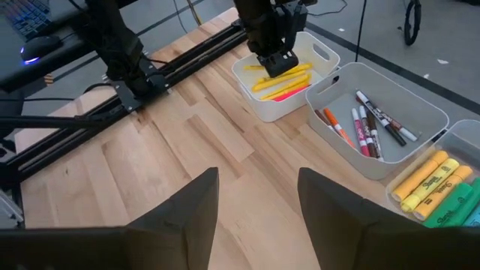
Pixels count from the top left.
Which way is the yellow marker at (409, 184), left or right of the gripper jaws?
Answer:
right
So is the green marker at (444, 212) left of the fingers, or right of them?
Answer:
right
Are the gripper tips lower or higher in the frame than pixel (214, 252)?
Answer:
higher
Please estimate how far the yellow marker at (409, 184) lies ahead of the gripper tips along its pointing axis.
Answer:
23.6 centimetres
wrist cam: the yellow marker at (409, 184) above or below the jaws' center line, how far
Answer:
down by 15.0 centimetres
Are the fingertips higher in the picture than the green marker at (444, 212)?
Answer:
yes
